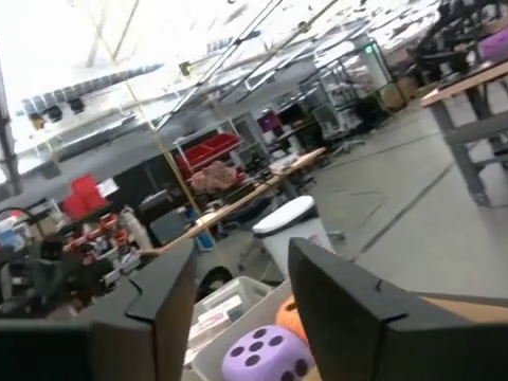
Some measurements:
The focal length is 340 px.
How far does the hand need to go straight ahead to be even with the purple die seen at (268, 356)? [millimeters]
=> About 156 millimeters.
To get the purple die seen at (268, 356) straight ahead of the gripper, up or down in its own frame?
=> For pointing at the purple die seen at (268, 356), the required vertical shift in the gripper frame is down.
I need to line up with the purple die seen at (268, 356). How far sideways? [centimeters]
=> 4.7 centimeters to the right to line up with the purple die seen at (268, 356).
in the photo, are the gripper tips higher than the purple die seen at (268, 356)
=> Yes.
